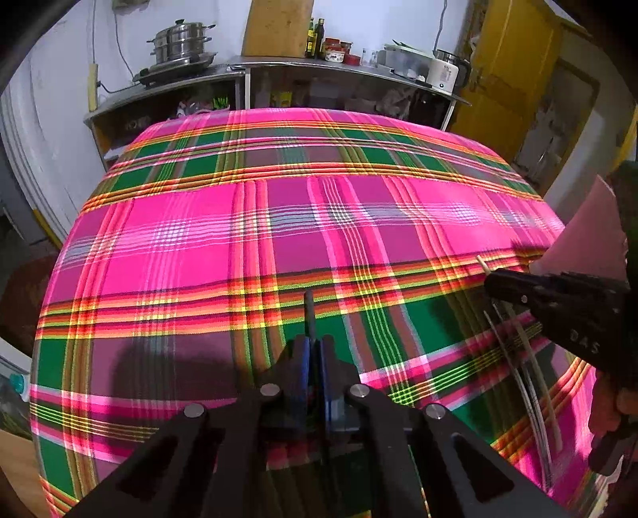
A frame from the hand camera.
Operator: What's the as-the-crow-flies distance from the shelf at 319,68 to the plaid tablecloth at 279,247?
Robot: 100.1 cm
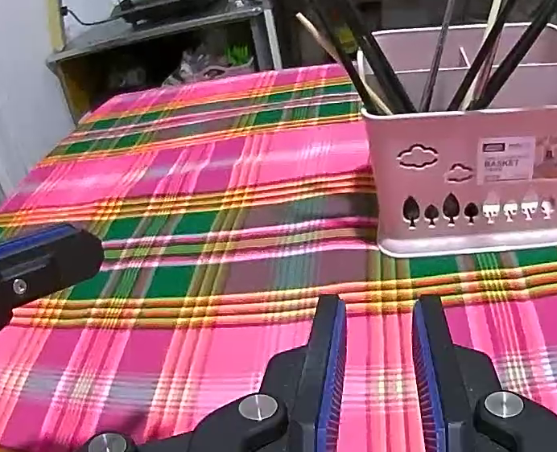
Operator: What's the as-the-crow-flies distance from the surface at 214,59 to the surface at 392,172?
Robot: 124.3 cm
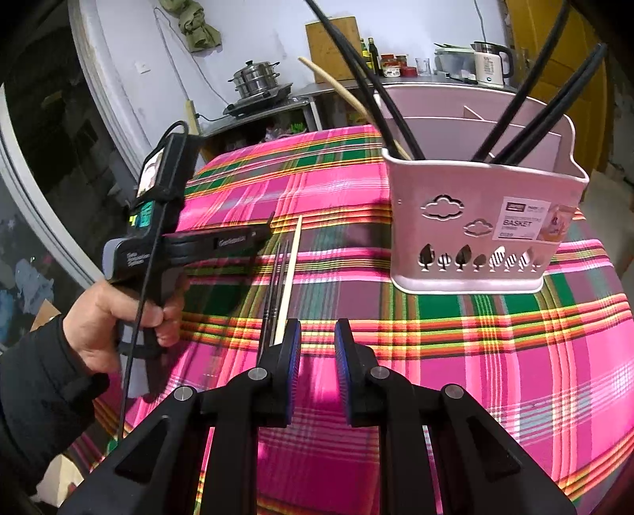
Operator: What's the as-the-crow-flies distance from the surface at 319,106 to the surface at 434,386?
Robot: 131.0 cm
